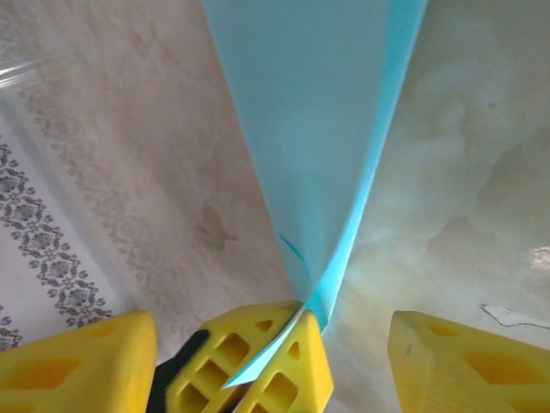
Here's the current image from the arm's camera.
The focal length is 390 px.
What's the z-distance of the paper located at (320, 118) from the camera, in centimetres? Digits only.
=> 11.8
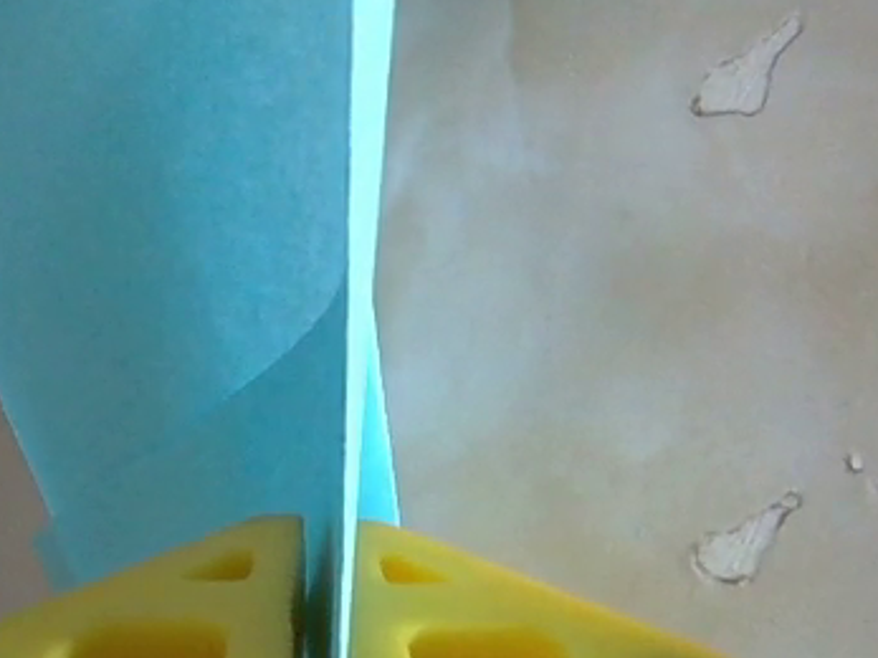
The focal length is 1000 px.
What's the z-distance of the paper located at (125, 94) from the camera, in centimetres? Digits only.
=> 12.7
